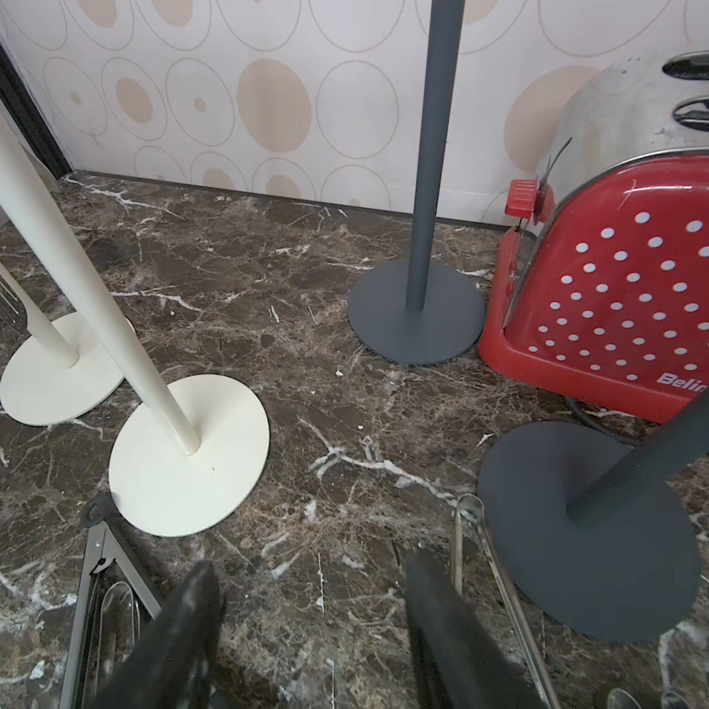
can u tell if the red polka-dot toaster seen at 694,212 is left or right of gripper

Looks like right.

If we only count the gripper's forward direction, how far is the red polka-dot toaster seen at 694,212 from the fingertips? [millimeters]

About 157 millimeters along the axis.

